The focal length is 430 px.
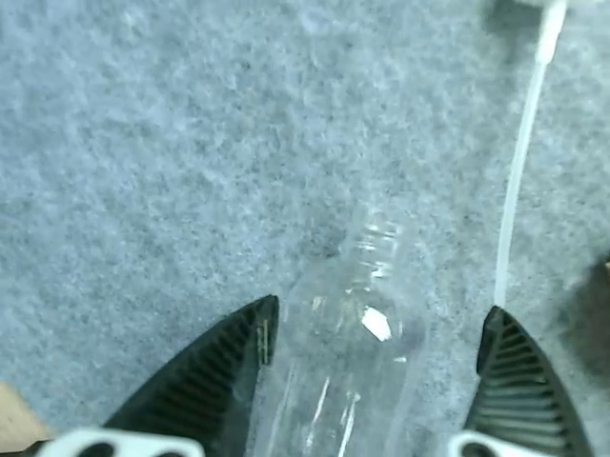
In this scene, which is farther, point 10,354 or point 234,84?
point 10,354

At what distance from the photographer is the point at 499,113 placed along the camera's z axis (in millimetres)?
127

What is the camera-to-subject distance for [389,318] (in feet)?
0.47

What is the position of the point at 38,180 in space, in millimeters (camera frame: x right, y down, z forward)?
(-88, -15, 136)

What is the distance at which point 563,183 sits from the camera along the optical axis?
0.13 metres

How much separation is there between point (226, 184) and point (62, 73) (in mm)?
57

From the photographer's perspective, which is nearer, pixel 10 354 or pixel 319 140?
pixel 319 140

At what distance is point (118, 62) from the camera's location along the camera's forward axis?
4.98 inches

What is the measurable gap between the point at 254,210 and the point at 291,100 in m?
0.04

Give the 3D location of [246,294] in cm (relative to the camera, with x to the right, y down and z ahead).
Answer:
(-2.3, 2.2, 14.3)

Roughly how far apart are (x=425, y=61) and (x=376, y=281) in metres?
0.07

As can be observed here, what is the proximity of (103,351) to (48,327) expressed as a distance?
20mm

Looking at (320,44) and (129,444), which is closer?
(129,444)

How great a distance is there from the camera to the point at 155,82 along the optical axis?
127mm

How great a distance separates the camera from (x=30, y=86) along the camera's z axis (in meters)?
0.13

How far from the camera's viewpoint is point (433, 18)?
0.12m

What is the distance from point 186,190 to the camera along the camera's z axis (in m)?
0.14
